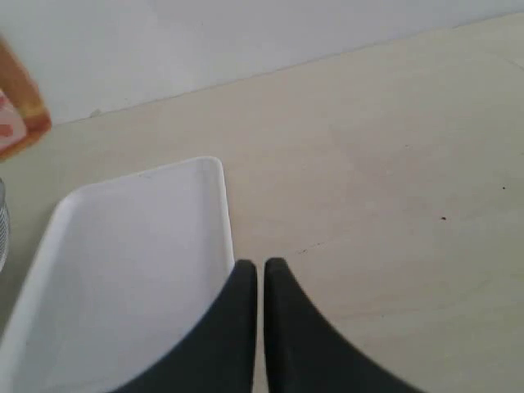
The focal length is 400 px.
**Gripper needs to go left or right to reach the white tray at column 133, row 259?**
Left.

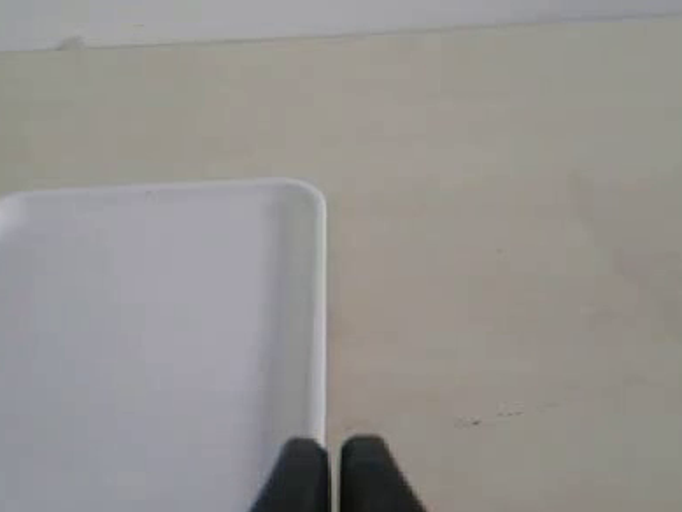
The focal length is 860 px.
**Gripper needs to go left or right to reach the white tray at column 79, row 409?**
Left.

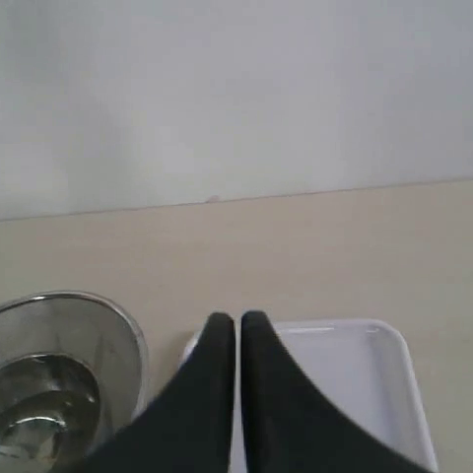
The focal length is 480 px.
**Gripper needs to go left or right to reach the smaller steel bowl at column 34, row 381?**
Left.

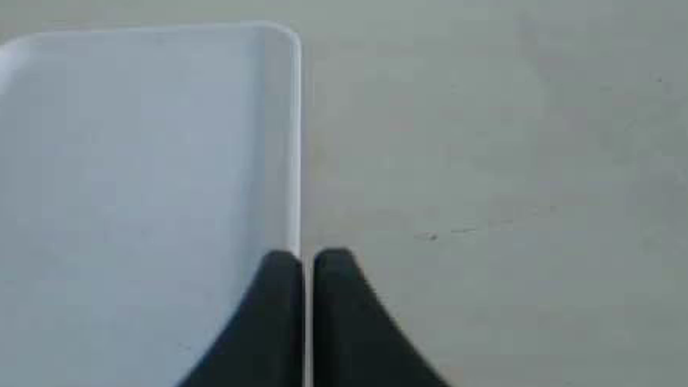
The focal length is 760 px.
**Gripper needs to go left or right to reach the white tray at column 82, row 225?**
Left.

